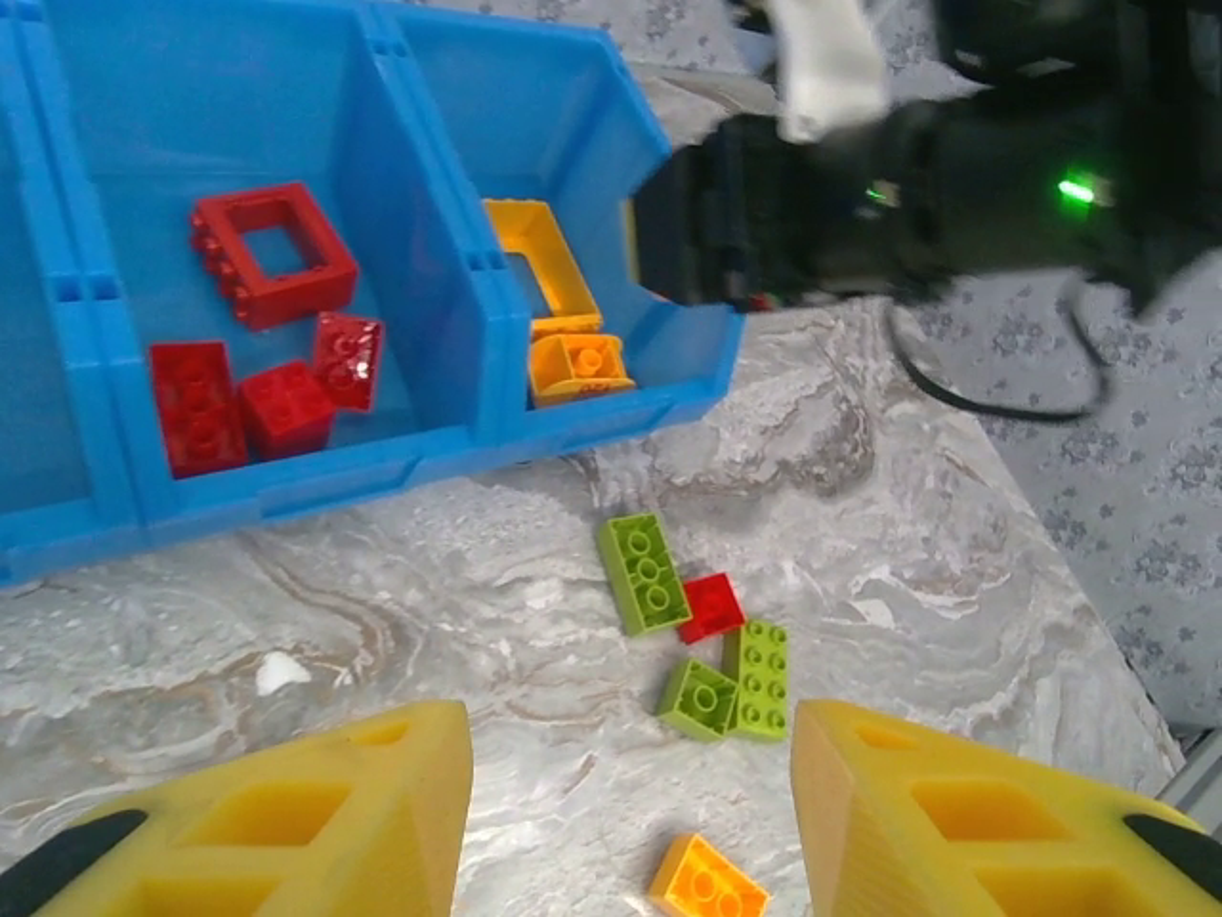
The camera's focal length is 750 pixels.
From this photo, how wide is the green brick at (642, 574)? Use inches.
~1.4in.

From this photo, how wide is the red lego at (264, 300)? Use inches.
~2.6in.

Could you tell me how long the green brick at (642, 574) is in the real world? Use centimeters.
~6.5cm.

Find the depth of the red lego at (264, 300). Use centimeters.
~37.5cm.

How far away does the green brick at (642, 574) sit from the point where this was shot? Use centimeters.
~41.9cm.

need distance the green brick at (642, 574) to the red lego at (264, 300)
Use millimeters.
~244mm.

